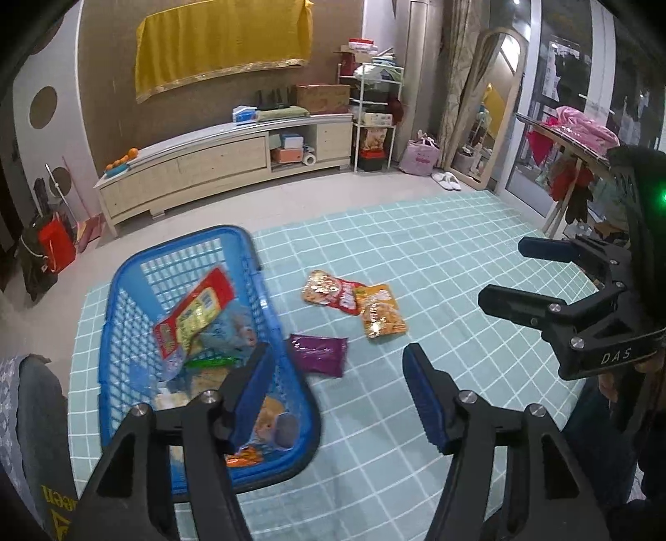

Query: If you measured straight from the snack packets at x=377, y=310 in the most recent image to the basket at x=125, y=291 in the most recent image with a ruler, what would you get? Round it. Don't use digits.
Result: thirteen inches
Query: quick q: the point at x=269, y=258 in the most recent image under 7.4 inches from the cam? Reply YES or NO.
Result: NO
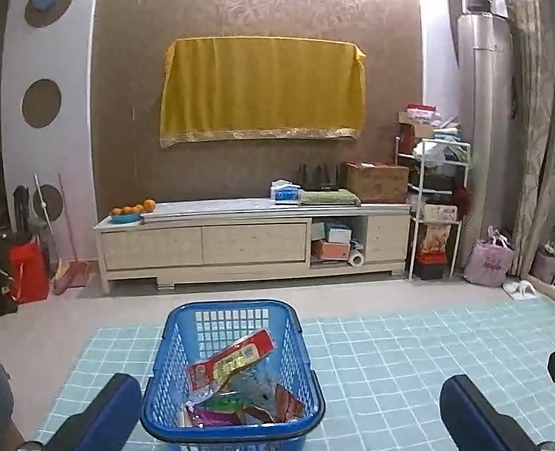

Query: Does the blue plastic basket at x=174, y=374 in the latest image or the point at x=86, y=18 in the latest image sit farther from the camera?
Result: the point at x=86, y=18 in the latest image
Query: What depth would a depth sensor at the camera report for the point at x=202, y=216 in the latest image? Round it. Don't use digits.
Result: sixty-six inches
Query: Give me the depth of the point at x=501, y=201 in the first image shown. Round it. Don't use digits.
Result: twenty-six inches
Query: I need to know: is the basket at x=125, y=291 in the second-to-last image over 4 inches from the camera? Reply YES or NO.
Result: YES
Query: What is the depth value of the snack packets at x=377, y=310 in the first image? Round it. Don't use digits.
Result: fourteen inches
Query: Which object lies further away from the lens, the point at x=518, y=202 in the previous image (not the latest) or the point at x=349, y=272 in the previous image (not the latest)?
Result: the point at x=518, y=202 in the previous image (not the latest)
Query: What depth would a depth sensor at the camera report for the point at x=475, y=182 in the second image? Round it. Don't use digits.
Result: seventy-three inches
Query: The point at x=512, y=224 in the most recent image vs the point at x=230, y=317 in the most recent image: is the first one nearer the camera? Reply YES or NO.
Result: NO
